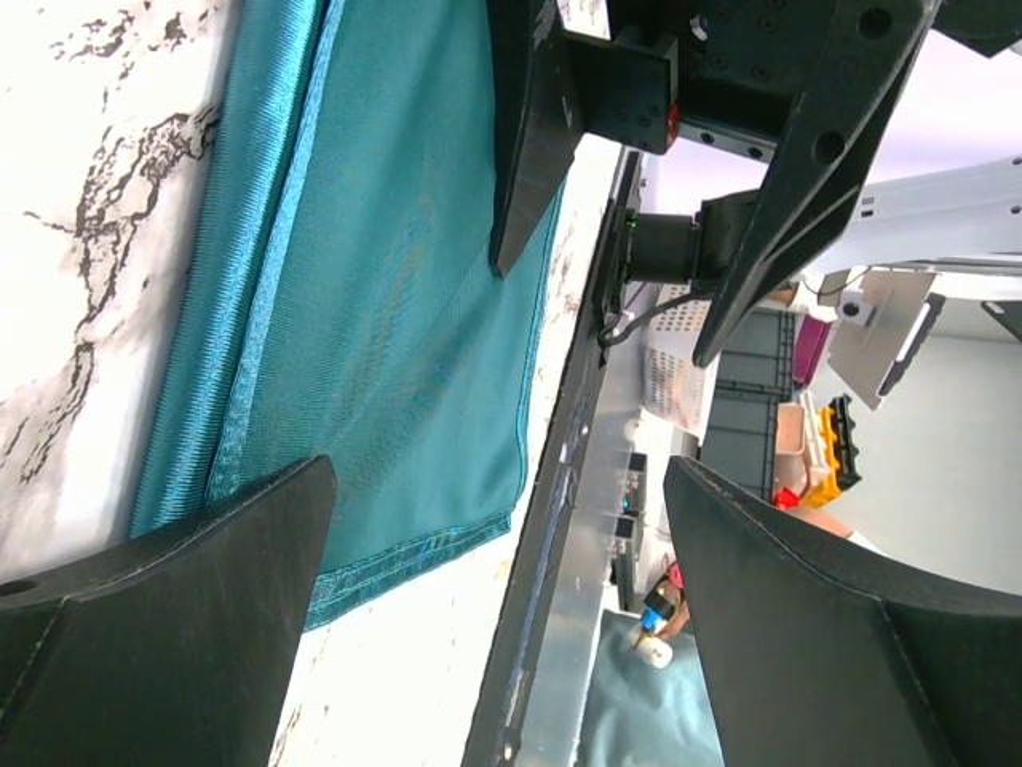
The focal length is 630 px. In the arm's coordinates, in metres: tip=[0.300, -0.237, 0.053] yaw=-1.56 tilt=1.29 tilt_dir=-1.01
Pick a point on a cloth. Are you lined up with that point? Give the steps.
Cloth: at (385, 347)
Going straight down, the gripper lands at: (340, 447)
Gap right in the picture: about 0.026 m
Gap up in the picture: about 0.020 m
Picture right, in the arm's axes = (cos(yaw), sin(yaw)) = (cos(-1.56), sin(-1.56)) = (0.011, -1.000)
Picture up, in the arm's axes = (-sin(yaw), cos(yaw)) = (1.000, 0.011)
Move = gap right * picture right + gap up * picture up = 0.026 * (0.011, -1.000) + 0.020 * (1.000, 0.011) = (0.020, -0.026) m
Goal = tip + move = (0.300, -0.237) + (0.020, -0.026) = (0.320, -0.263) m
Length of the move = sqrt(0.020^2 + (-0.026)^2) = 0.033 m
Lined up (within 0.02 m)? 0.033 >= 0.02, so no
